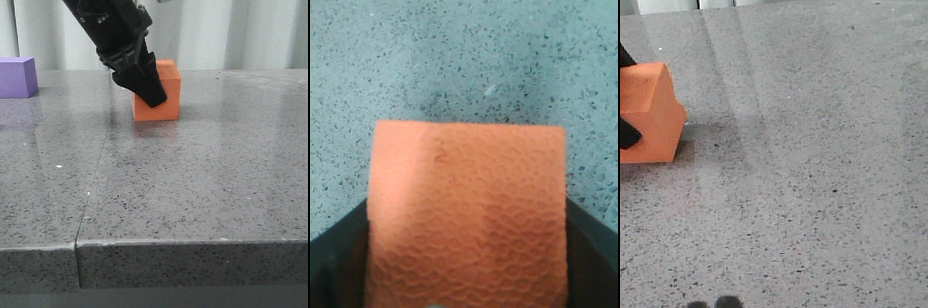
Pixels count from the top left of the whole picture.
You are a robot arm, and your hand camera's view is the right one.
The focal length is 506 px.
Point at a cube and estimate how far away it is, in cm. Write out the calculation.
Position in the image: (650, 108)
Edge pixels: (634, 65), (649, 163)
Size in pixels = sqrt((649 - 634)^2 + (163 - 65)^2) = 99 px
Physical size ≈ 8.4 cm
Depth = focal length * physical size / size in pixels = 506 * 8.4 / 99 = 42.9 cm
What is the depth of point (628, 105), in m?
0.411
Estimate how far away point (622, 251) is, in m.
0.361
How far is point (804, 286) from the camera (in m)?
0.296
